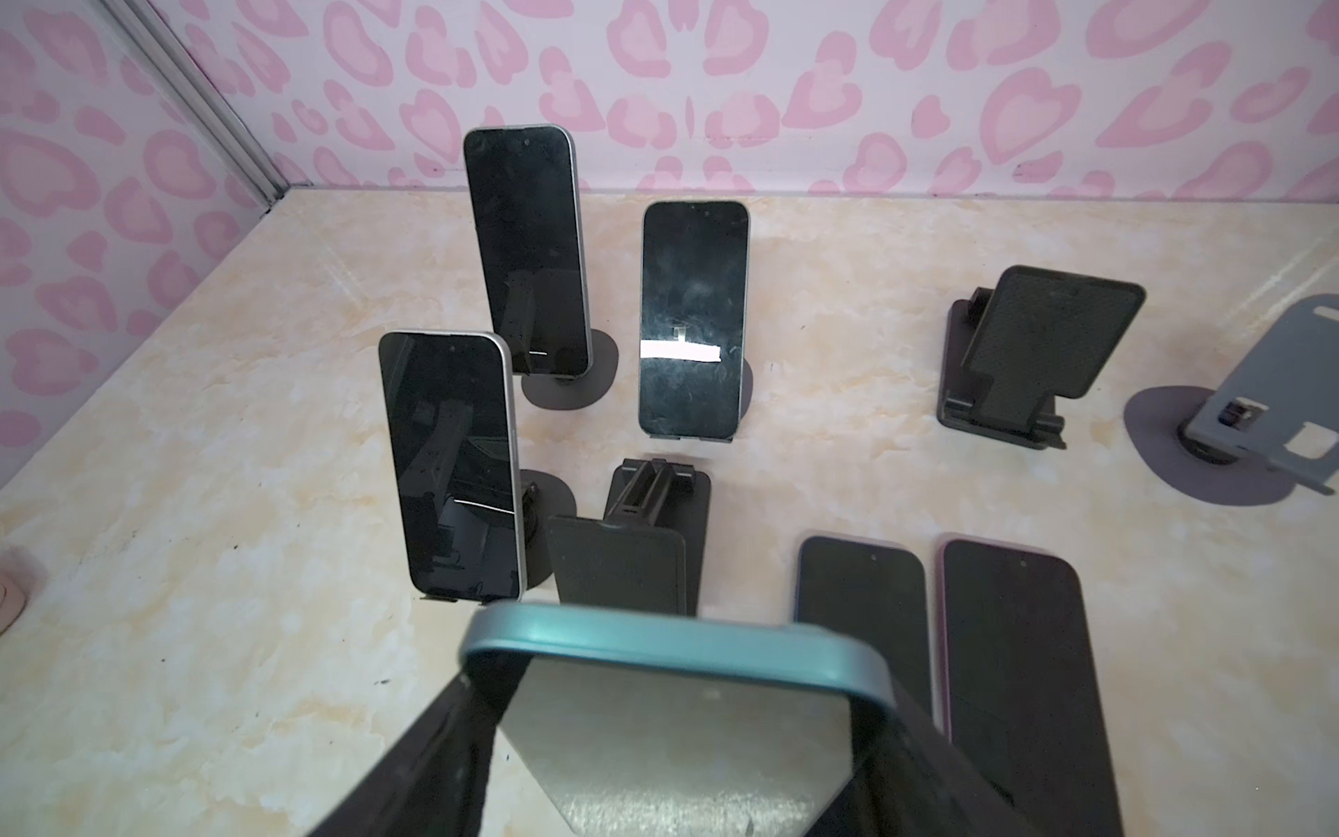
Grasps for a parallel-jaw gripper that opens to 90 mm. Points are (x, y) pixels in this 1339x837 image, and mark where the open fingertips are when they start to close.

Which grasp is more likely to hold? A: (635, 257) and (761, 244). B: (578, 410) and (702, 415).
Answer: A

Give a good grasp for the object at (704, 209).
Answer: [[628, 330], [759, 333]]

